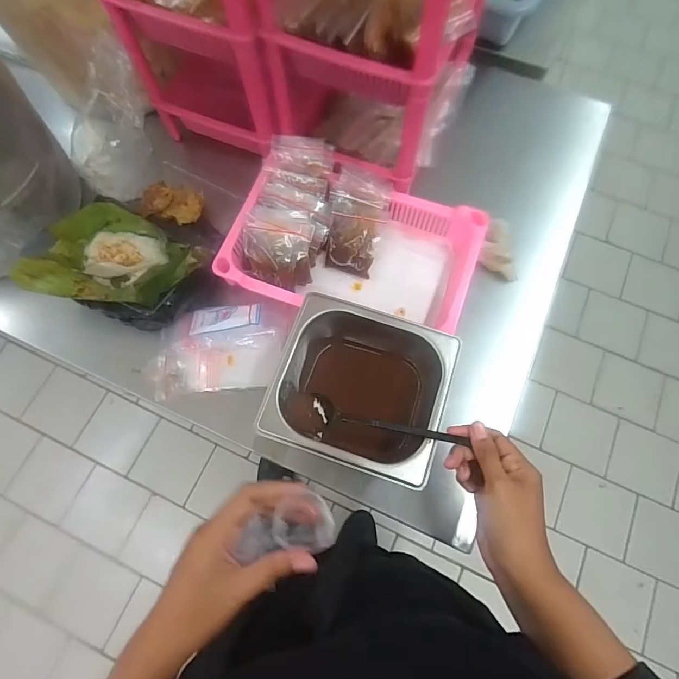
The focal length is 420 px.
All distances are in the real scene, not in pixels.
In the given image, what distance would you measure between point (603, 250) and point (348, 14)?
1.386m

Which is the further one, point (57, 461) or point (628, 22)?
point (628, 22)

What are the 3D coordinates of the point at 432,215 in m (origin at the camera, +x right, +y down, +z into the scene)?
(0.125, -0.167, 0.567)

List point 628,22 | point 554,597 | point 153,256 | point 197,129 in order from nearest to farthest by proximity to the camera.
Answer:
point 554,597 → point 153,256 → point 197,129 → point 628,22

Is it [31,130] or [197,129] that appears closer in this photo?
[31,130]

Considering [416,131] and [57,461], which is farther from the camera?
[57,461]

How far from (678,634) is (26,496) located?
1836 millimetres

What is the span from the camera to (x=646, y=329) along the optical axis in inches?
52.45

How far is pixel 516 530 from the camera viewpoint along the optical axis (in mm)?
341

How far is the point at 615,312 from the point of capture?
53.04 inches

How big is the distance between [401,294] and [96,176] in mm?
463

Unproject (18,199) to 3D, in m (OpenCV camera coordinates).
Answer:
(-0.379, -0.166, 0.498)

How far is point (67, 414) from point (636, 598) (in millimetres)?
1673

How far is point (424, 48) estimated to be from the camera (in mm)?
394

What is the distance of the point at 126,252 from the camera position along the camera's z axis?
21.70 inches

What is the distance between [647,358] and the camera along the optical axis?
4.344ft

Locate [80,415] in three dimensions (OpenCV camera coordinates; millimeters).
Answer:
(-782, 229, 1270)

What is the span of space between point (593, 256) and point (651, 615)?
1.082m

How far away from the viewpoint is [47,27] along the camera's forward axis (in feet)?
1.692

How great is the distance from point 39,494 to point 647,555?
174.2cm

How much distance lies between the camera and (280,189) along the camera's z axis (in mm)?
533

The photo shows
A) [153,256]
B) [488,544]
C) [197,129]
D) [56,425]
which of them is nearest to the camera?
[488,544]

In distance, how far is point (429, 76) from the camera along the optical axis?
16.25 inches
